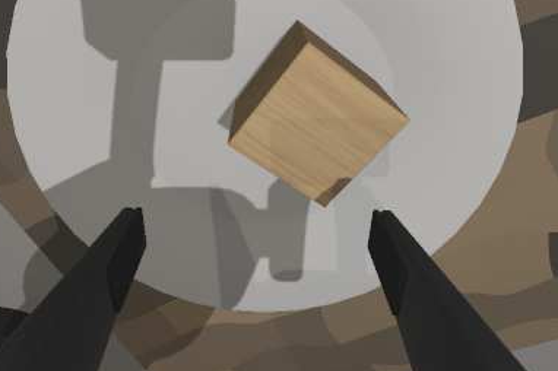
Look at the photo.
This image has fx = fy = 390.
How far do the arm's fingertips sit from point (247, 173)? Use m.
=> about 0.085m
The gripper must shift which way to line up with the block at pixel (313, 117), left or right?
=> right
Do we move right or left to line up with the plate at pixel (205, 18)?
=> left
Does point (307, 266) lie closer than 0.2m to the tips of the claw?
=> yep
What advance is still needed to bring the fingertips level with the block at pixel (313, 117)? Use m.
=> about 0.031m
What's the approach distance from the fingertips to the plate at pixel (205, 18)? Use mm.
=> about 79mm
